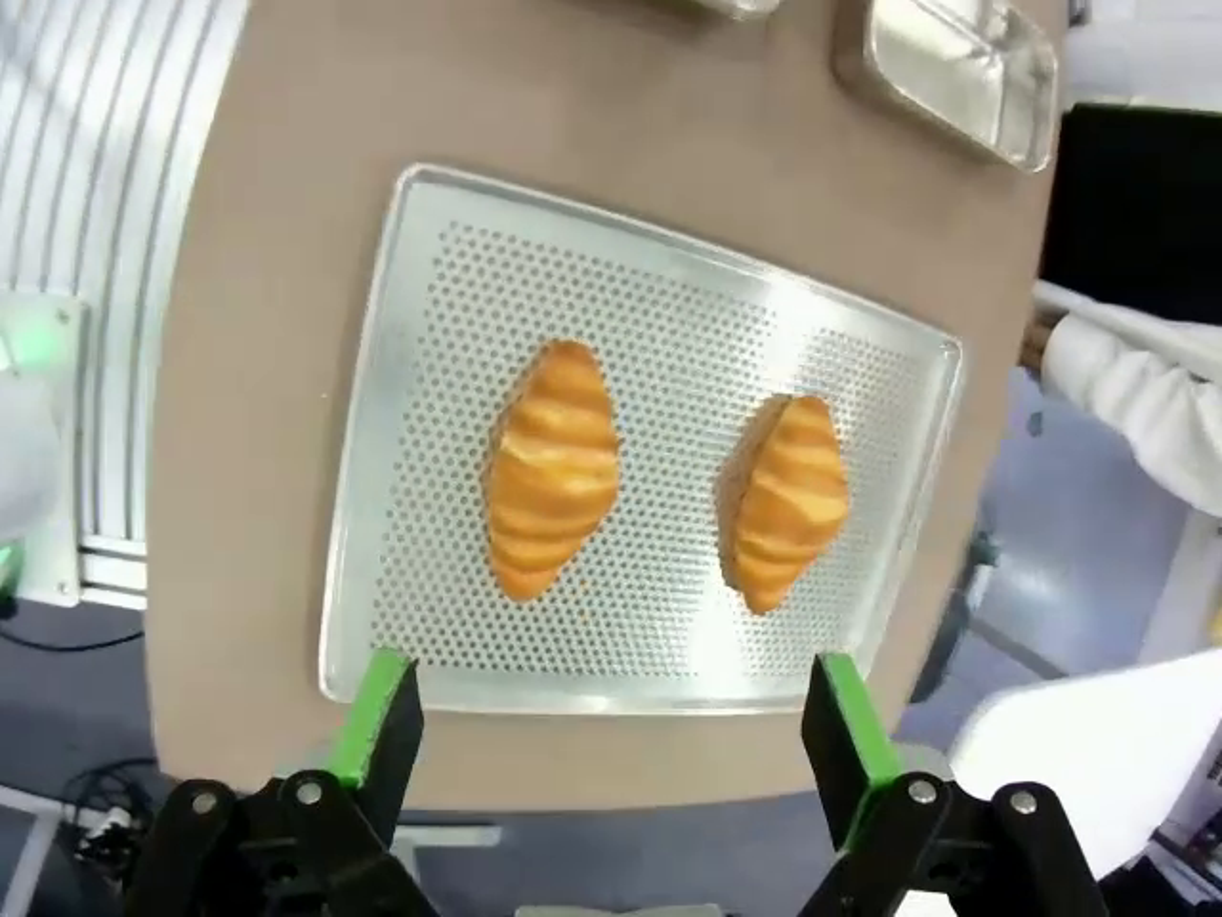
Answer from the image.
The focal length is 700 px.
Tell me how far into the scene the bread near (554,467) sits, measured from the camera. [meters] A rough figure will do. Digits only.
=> 0.35
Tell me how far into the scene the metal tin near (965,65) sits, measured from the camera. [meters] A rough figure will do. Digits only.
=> 0.42
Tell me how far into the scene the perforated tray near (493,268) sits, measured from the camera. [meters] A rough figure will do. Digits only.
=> 0.36
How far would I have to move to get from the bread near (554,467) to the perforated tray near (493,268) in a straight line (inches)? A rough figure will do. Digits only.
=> 4
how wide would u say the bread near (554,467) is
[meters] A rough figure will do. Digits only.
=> 0.07
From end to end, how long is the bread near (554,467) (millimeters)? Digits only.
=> 132
